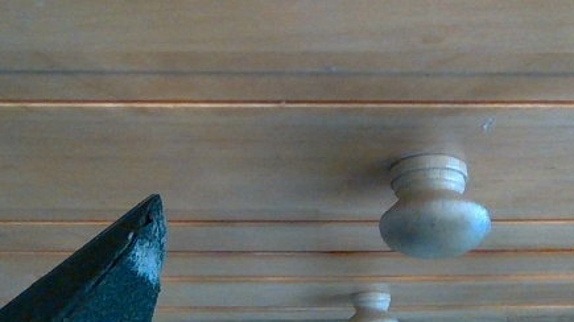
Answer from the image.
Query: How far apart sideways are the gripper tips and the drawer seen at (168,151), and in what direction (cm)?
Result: 4.3 cm left, approximately.
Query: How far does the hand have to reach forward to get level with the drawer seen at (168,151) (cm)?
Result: Looks like 1.7 cm.
